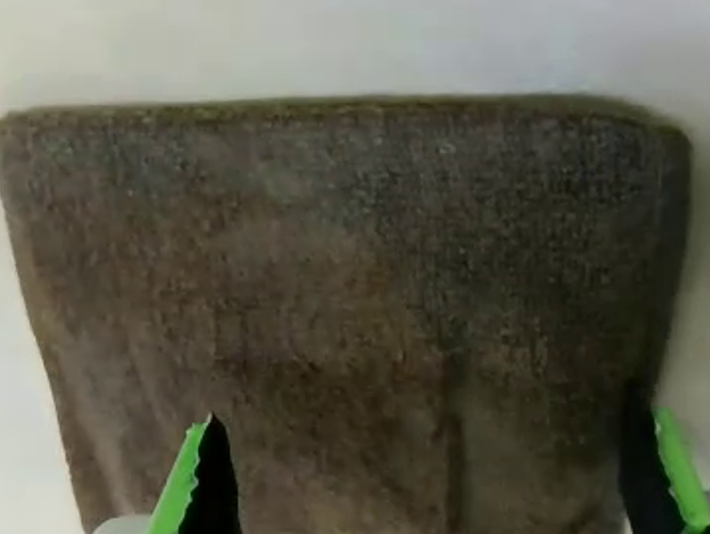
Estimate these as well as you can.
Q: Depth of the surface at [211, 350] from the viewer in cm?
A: 16.7 cm
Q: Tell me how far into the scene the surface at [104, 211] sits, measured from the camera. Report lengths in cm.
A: 16.4 cm
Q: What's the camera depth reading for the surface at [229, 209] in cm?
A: 15.2 cm
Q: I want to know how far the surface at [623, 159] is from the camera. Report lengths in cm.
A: 12.1 cm
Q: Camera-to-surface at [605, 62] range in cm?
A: 12.3 cm
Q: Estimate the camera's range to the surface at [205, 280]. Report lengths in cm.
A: 16.1 cm
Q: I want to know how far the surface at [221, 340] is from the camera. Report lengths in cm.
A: 16.5 cm
